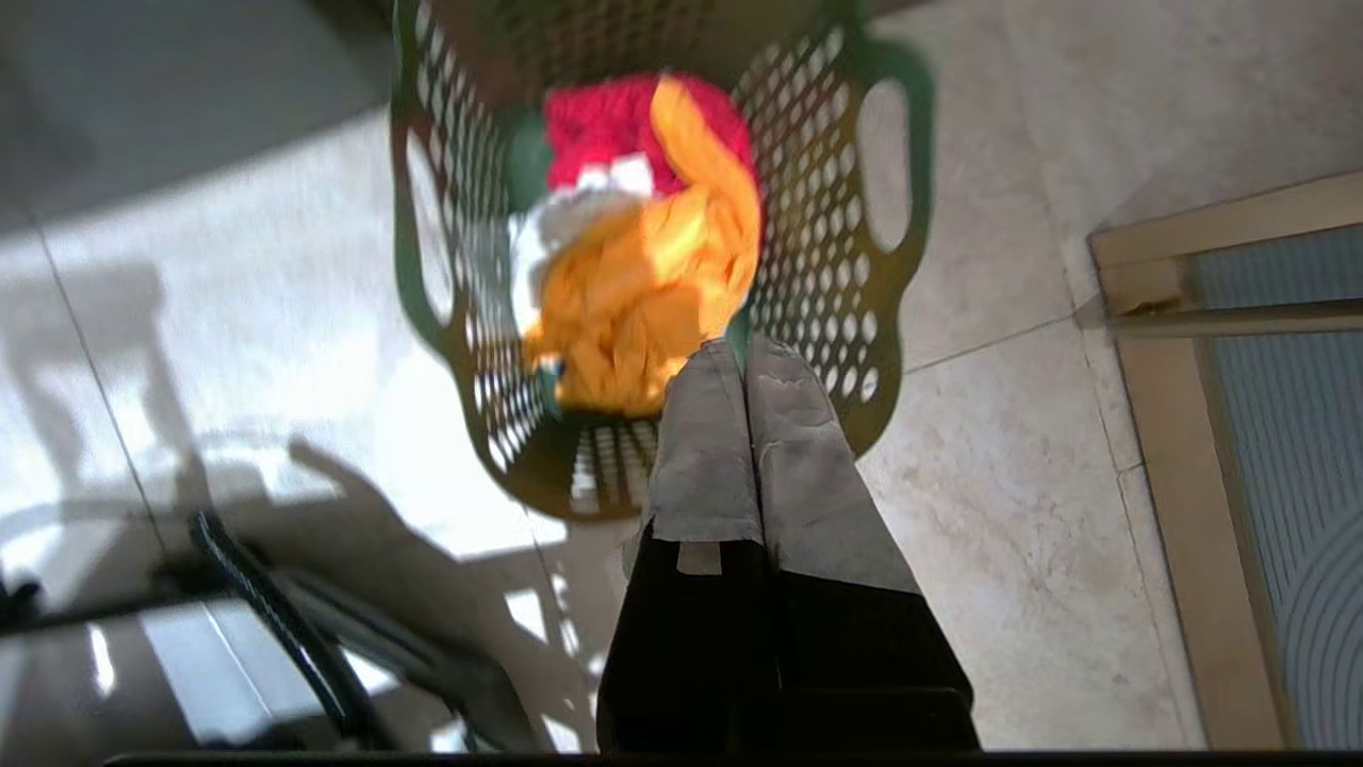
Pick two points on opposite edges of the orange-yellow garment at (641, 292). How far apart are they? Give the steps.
True size ≈ 28.0 cm
Endpoints: (574, 407), (726, 148)
Apparent size = √((726 - 574)² + (407 - 148)²) = 300 px
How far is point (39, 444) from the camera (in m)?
0.663
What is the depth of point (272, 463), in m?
0.693
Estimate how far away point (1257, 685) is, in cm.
75.8
